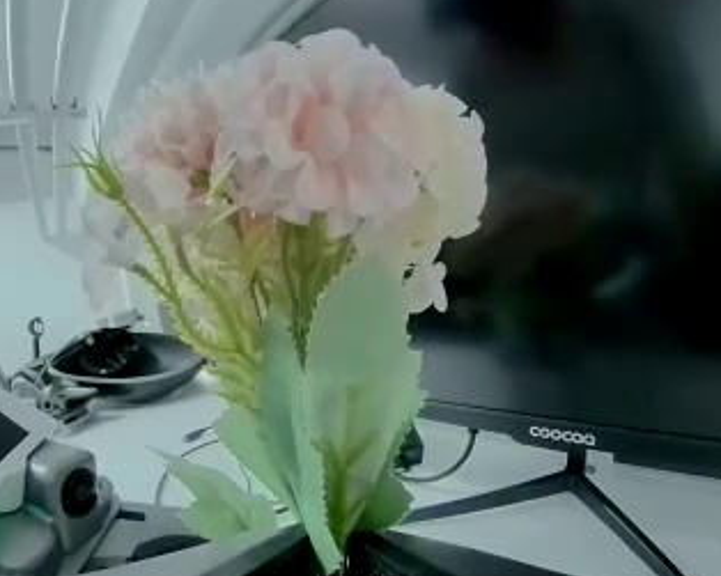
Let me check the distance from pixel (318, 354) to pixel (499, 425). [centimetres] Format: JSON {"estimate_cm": 20.2}
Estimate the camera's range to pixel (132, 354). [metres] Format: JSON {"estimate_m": 0.865}
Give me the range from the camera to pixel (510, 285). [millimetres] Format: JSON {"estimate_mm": 214}
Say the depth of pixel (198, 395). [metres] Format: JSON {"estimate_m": 0.725}
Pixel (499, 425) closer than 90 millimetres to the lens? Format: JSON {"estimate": false}
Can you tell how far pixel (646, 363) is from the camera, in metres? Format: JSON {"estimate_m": 0.166}
